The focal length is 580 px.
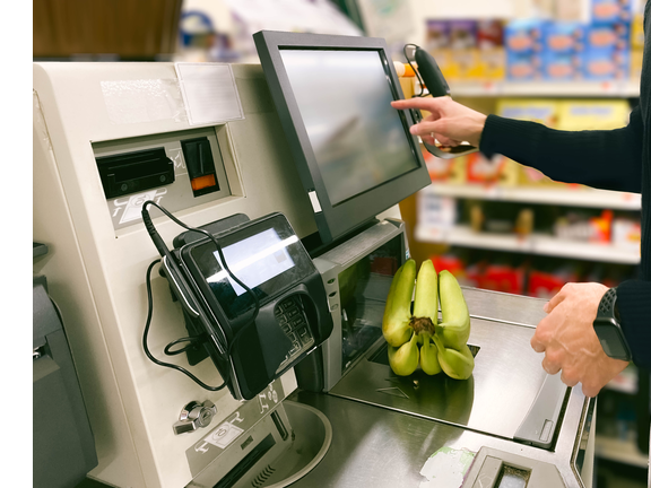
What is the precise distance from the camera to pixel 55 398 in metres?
0.71

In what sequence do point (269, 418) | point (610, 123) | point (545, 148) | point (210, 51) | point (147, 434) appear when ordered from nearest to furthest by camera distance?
point (147, 434), point (269, 418), point (545, 148), point (610, 123), point (210, 51)

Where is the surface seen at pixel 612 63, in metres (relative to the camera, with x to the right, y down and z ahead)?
(1.15, -0.72, 2.27)

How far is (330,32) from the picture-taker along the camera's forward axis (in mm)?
1614

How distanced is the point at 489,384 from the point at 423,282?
0.23m

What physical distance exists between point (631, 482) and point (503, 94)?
1.85 metres

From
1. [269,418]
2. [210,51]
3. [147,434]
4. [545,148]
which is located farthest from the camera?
[210,51]

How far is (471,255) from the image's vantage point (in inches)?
116

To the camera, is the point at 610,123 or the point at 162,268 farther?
the point at 610,123

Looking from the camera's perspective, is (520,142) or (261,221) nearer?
(261,221)

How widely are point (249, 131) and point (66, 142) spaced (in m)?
0.34

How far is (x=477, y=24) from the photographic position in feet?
8.16

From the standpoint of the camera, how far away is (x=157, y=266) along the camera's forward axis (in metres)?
0.81

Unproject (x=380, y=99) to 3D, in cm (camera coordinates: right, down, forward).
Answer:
(12, -30, 122)

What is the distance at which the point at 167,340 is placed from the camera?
0.81 m

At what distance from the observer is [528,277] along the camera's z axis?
2698 millimetres

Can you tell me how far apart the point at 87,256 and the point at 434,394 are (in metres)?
0.62

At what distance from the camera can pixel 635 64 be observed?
2.22 metres

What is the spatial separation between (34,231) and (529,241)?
2.27 m

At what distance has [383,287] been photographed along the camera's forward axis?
1.25 meters

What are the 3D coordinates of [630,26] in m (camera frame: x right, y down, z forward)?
(1.18, -0.85, 2.20)

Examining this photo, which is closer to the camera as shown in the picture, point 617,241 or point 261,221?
point 261,221

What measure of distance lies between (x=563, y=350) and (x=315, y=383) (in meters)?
0.43
